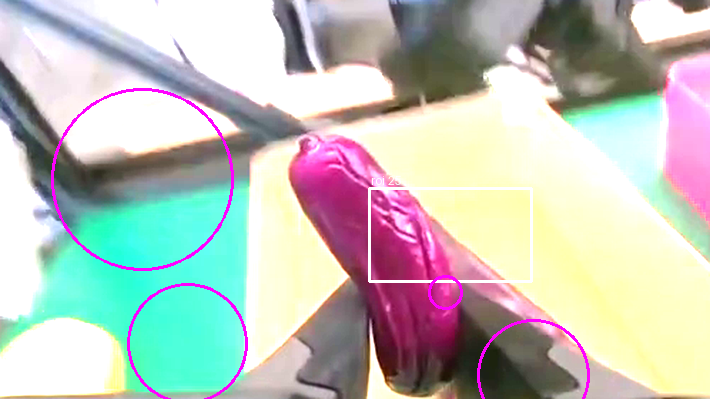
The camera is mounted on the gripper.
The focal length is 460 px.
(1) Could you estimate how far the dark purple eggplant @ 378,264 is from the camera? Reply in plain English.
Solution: In this image, the depth of the dark purple eggplant @ 378,264 is roughly 0.086 m.
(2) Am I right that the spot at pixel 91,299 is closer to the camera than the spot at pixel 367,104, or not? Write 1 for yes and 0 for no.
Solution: 1
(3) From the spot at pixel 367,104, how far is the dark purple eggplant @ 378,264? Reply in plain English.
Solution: The 3D distance between the spot at pixel 367,104 and the dark purple eggplant @ 378,264 comes to 0.374 m.
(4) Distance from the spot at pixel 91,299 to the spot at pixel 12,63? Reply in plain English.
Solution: From the spot at pixel 12,63 to the spot at pixel 91,299 it is 0.195 m.
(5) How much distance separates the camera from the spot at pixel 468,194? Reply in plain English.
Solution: The spot at pixel 468,194 appears at a camera distance of 0.335 m.
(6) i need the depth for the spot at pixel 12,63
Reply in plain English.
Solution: Relative to the camera, the spot at pixel 12,63 sits at a depth of 0.364 m.
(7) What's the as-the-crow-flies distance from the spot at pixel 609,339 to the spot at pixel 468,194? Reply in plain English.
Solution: Straight-line distance, the spot at pixel 609,339 to the spot at pixel 468,194: 0.140 m.
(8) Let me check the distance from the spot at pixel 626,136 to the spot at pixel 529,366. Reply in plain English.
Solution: The estimated distance from the spot at pixel 529,366 to the spot at pixel 626,136 is 0.352 m.
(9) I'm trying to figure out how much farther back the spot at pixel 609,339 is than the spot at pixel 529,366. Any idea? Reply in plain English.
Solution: From the camera, the spot at pixel 609,339 is more distant than the spot at pixel 529,366 by 0.159 m.
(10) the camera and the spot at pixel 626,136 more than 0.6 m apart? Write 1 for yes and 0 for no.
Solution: 0
